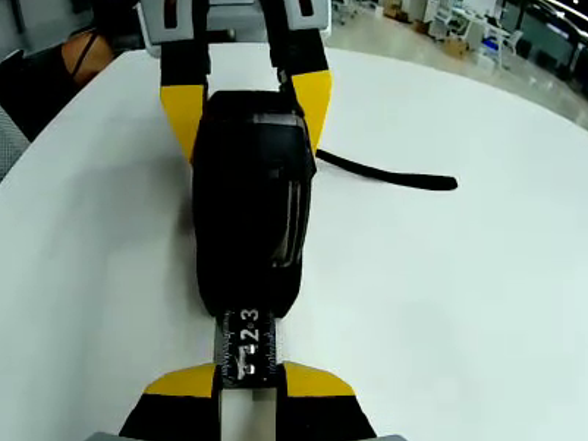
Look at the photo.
The range from the camera to the spot at pixel 91,400 is 4.1 inches.
The range from the camera to the spot at pixel 261,123 is 4.3 inches.
The range from the camera to the spot at pixel 415,138 is 11.3 inches.
The range from the camera to the spot at pixel 376,21 is 152.3 inches.
The range from the camera to the spot at pixel 43,211 is 6.8 inches.
The range from the camera to the spot at pixel 56,440 is 3.4 inches.
The depth of the spot at pixel 12,315 is 4.7 inches.
Straight-line distance, the spot at pixel 12,315 to the spot at pixel 376,21: 198.4 inches.
